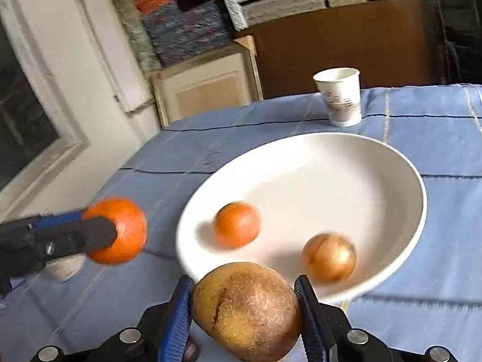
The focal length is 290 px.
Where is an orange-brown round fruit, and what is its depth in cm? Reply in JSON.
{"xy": [329, 255], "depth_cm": 20.9}
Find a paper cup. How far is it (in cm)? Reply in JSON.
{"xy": [337, 85], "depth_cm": 38.1}
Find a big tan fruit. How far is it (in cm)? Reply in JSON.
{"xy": [244, 305], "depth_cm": 9.3}
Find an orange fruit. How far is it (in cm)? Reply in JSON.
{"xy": [128, 219], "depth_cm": 15.8}
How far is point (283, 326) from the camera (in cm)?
9.4
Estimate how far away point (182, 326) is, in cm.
9.7
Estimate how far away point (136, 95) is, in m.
1.472
